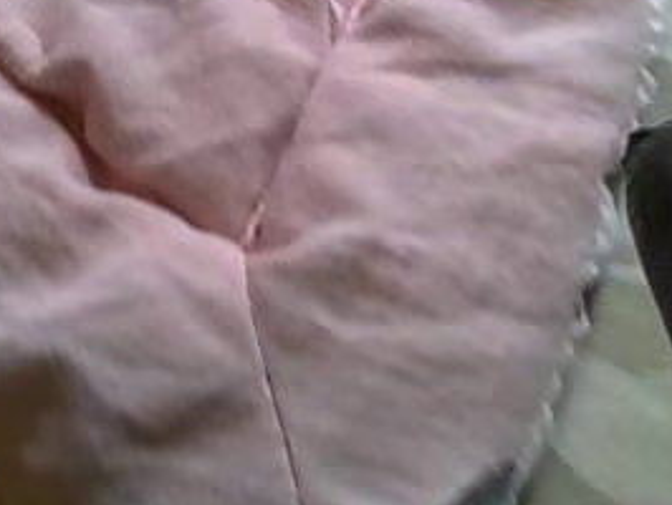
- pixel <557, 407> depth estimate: 15 cm
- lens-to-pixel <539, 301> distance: 15 cm
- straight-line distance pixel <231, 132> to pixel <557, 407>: 6 cm
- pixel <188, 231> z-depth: 14 cm
